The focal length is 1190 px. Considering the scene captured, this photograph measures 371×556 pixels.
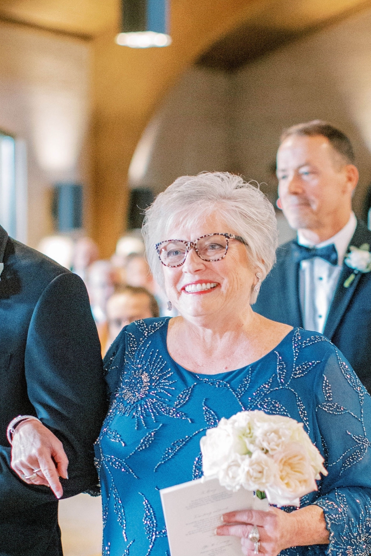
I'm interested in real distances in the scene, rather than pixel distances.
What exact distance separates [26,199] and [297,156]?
10.6 m

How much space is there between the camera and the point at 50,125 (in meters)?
13.8

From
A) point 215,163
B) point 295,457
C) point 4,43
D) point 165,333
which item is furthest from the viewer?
point 215,163

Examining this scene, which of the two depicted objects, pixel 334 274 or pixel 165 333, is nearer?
pixel 165 333

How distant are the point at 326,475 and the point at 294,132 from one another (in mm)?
1453

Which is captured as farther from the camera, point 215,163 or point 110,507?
point 215,163

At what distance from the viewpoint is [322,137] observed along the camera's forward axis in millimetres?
3234

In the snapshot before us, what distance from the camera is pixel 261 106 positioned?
16864 mm

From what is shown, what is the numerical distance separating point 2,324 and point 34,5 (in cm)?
1116

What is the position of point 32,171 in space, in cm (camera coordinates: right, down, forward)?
(-173, -119, 1356)

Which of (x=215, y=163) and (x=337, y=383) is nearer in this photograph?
(x=337, y=383)

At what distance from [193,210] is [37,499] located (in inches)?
22.7

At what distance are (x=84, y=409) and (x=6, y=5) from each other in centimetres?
1110

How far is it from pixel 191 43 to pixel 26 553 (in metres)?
11.7

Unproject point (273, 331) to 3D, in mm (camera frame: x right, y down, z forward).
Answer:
(160, 98, 2173)

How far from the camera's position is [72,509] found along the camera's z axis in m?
3.66

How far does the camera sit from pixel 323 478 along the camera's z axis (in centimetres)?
212

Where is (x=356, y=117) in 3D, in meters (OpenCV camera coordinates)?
(2.29, -2.14, 16.25)

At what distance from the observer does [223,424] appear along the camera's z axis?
1.86 metres

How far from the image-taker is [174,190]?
7.16ft

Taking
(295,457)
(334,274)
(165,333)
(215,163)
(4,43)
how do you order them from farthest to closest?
(215,163), (4,43), (334,274), (165,333), (295,457)

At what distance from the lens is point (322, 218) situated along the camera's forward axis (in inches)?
130

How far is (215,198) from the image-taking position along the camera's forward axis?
7.04 feet
